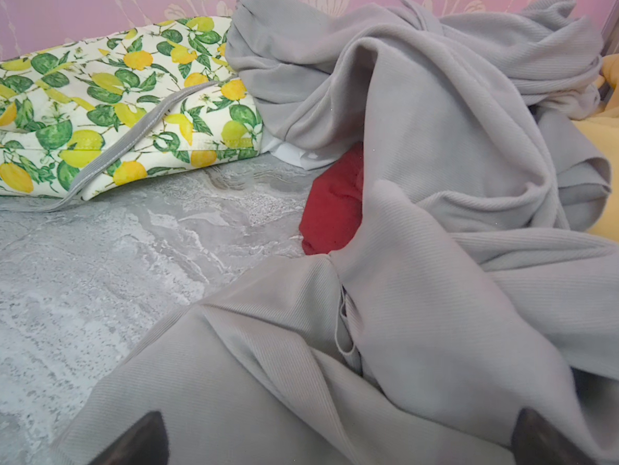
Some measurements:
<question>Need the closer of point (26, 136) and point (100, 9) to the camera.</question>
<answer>Point (26, 136)</answer>
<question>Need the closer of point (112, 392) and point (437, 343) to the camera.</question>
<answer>Point (437, 343)</answer>
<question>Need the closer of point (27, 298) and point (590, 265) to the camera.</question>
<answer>Point (590, 265)</answer>
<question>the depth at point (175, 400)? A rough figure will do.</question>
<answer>About 149 mm</answer>
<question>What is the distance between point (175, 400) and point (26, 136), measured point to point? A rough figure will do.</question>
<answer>About 215 mm</answer>
